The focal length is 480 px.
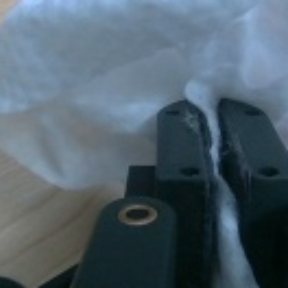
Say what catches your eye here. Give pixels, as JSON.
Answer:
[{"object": "crumpled white wipe", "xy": [171, 48]}]

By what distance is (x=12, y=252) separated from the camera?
0.138 m

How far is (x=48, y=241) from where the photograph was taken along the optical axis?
142 millimetres

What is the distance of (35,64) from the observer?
10.0 centimetres

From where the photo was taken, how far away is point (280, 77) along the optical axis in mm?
91

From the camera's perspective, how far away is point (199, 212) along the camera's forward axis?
0.228ft

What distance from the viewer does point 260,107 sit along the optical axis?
92 mm

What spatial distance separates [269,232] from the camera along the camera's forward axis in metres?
0.070
